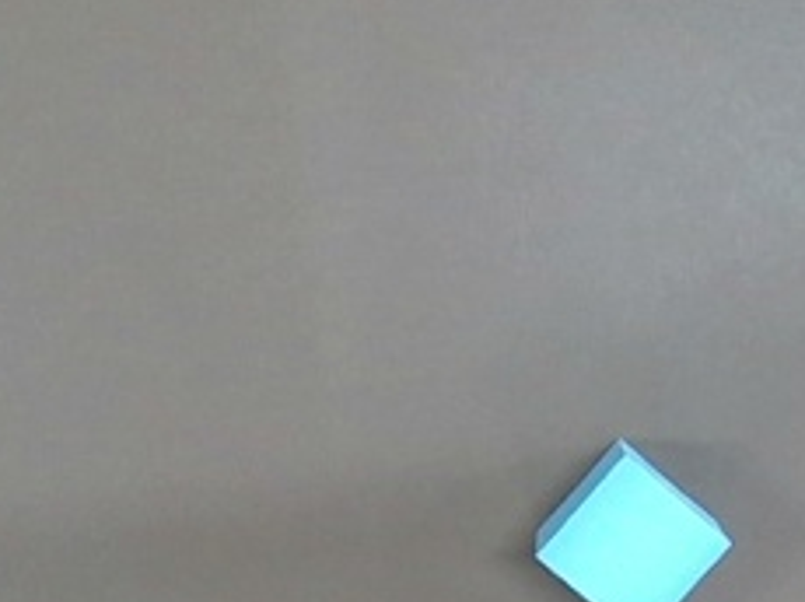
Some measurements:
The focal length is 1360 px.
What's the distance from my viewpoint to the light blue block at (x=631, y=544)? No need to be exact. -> About 581 mm
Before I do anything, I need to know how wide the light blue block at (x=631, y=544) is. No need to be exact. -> About 65 mm
